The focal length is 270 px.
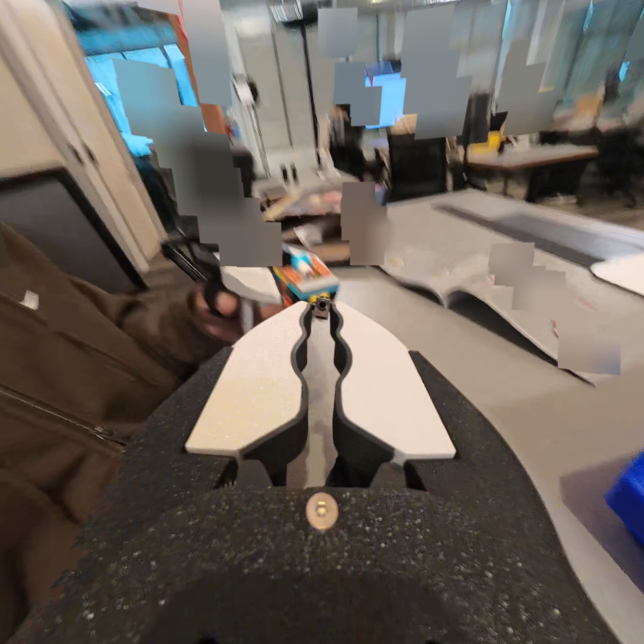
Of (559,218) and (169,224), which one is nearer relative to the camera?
(559,218)

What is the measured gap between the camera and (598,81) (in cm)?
448.7

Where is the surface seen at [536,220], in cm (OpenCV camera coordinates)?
(46.1, -21.8, 58.2)

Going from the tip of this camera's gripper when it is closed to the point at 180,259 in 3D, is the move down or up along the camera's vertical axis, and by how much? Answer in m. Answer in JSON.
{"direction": "up", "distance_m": 0.130}

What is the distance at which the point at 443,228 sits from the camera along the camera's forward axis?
0.618 metres

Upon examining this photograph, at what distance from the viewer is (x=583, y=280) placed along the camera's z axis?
38.2 cm

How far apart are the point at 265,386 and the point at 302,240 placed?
0.544m

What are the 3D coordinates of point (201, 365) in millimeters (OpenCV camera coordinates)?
(-150, 54, 337)

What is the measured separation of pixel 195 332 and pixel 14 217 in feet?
1.829

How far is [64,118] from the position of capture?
2.343 metres

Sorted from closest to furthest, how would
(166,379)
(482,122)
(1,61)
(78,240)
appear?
(166,379) → (78,240) → (482,122) → (1,61)

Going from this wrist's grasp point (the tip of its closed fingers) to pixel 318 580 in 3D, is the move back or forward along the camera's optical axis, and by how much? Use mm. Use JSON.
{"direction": "back", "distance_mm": 103}

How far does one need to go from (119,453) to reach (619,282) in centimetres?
60.9

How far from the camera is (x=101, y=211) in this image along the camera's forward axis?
2.641m

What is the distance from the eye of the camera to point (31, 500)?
7.17 inches

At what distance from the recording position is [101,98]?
3.046 m

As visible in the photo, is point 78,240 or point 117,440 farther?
point 78,240

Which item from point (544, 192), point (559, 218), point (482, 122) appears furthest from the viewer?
point (544, 192)

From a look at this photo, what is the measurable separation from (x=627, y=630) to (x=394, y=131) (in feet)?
8.333

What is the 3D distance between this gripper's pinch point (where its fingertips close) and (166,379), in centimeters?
27.6

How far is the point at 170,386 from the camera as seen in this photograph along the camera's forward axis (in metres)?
0.330

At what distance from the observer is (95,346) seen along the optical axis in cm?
28.1

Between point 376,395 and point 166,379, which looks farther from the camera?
point 166,379

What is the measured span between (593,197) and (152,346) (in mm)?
4780

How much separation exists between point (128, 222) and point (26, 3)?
1778 millimetres

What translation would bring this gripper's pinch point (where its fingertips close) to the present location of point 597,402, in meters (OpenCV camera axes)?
(0.236, 0.077, 0.086)

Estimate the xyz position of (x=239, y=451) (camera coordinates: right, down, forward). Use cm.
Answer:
(-1.9, 3.0, 6.3)
